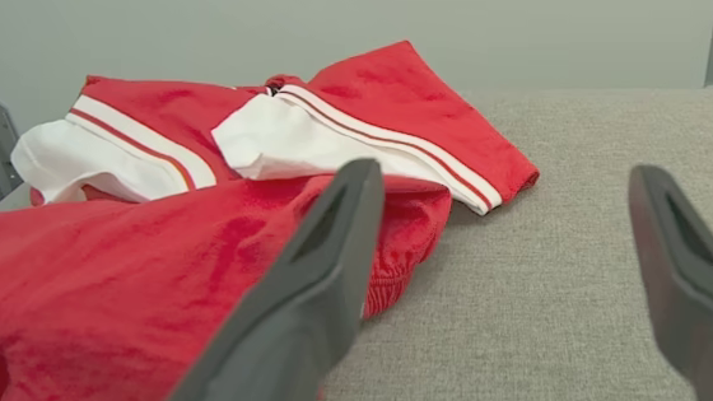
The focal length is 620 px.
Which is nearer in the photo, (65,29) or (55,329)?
(55,329)

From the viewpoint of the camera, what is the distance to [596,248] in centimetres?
27.7

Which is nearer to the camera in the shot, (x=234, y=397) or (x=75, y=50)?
(x=234, y=397)

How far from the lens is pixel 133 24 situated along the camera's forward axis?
72.8 cm

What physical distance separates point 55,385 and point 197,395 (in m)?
0.159

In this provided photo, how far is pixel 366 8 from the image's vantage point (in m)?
0.696

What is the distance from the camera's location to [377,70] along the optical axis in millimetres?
387

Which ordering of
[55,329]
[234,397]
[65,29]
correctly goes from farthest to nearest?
[65,29], [55,329], [234,397]

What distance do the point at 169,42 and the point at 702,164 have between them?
1.936 feet

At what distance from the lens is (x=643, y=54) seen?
2.314 ft

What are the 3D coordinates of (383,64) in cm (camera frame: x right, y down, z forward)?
(1.8, -8.5, 38.9)

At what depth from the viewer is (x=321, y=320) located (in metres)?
0.087

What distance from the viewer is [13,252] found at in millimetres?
236

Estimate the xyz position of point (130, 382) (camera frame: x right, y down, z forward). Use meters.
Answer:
(-0.068, 0.056, 0.208)

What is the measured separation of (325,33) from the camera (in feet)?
2.344

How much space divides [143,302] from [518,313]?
5.52 inches

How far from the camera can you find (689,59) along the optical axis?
0.705 m

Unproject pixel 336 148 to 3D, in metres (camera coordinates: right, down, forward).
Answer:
(-0.008, -0.025, 0.309)

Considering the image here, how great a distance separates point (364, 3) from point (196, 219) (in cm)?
51.3

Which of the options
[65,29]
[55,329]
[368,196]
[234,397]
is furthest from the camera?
[65,29]

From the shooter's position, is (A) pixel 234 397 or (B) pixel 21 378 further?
(B) pixel 21 378

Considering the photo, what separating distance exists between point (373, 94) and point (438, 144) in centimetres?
6.1

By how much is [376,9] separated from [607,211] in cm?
46.4
